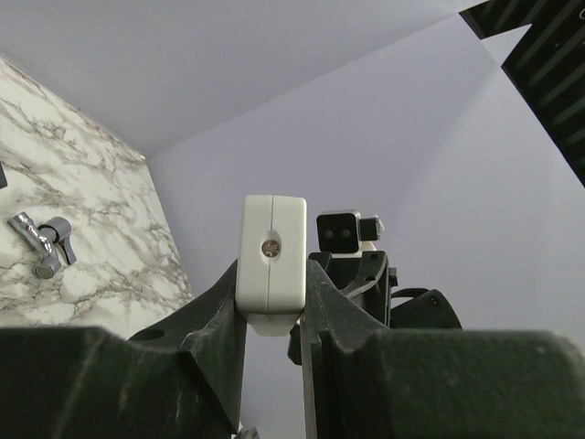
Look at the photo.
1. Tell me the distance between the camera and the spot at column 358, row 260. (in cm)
about 33.0 centimeters
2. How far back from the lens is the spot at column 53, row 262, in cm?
about 42.4 centimeters
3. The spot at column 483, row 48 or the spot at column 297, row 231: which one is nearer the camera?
the spot at column 297, row 231
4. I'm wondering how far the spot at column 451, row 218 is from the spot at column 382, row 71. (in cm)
about 41.8 centimeters
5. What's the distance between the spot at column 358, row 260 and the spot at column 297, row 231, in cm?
about 23.8 centimeters
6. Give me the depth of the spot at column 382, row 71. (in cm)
about 93.0 centimeters
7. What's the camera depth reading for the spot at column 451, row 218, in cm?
about 83.2 centimeters
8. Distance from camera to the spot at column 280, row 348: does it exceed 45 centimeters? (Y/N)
Y
